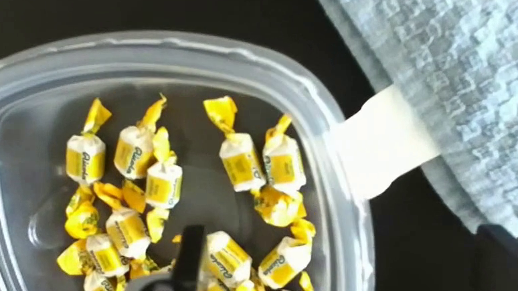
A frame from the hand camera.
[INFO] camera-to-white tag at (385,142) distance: 203 millimeters
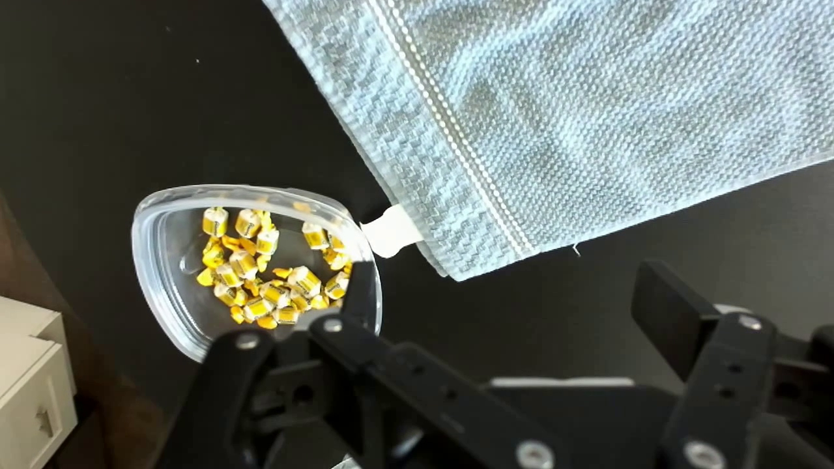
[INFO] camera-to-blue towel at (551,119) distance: 296 millimeters
